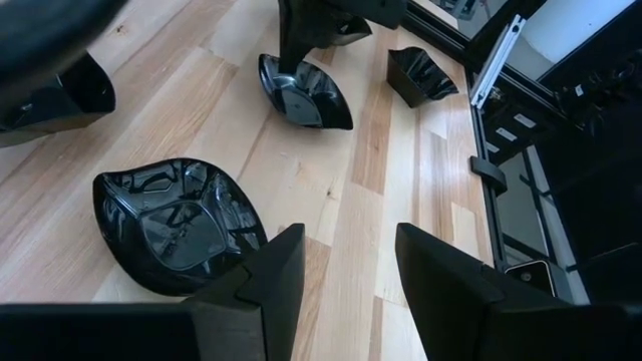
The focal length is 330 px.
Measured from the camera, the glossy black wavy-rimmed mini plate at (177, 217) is 19.7 centimetres away.
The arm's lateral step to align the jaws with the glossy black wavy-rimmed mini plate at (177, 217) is 9.9 centimetres left.
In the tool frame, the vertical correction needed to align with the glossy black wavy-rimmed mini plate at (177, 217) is 3.1 centimetres down.
